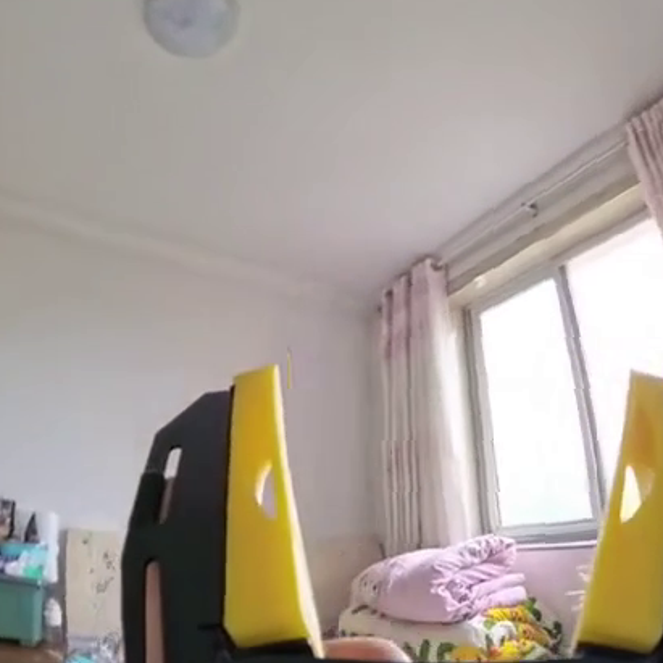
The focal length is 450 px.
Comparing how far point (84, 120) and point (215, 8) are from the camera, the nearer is point (215, 8).
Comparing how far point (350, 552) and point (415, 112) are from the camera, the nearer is point (415, 112).
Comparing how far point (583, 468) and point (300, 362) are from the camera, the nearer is point (583, 468).
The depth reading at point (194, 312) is 12.0ft.
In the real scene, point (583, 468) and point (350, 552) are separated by 6.1ft, point to point.
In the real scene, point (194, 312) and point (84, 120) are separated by 5.4ft, point to point.
